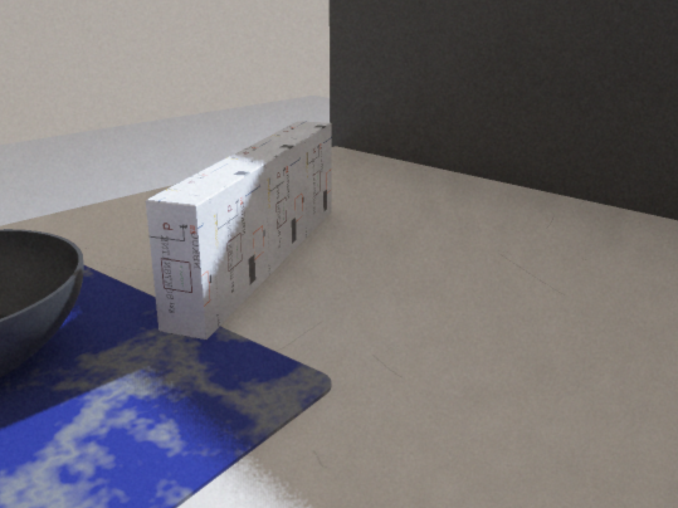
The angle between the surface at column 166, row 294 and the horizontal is 90 deg.
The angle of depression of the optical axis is 23 deg.
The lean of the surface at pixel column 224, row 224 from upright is 0 deg.
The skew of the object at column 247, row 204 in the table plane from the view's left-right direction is 73 deg.
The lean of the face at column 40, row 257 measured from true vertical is 22 deg.
